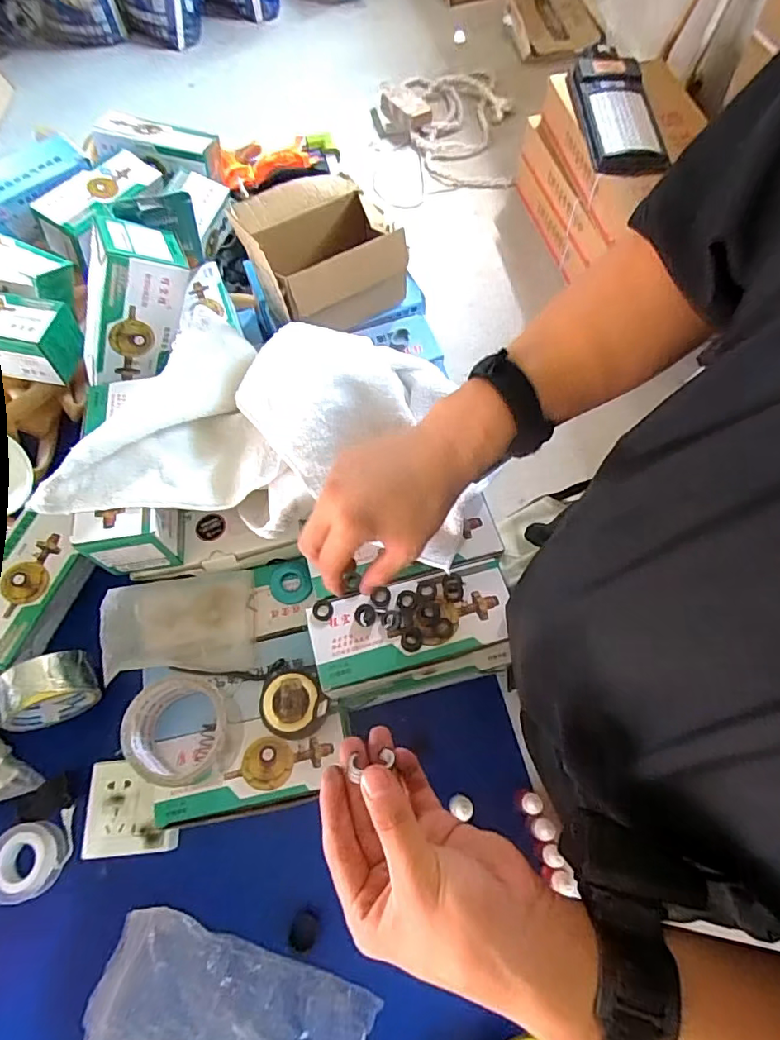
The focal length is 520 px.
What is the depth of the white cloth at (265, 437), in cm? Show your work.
Endpoints: (31, 506), (451, 383)
Physical span: about 42.1 cm
Apparent span = sqrt((451 - 31)^2 + (506 - 383)^2) = 438 px
Distance from the camera = focal length * physical span / apparent span = 520 * 42.1 / 438 = 50.0 cm
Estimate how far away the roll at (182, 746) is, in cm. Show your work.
Endpoints: (120, 730), (242, 730)
Physical span: about 11.0 cm
Apparent span = 242 - 120 = 122 px
Distance from the camera = focal length * physical span / apparent span = 520 * 11.0 / 122 = 46.9 cm
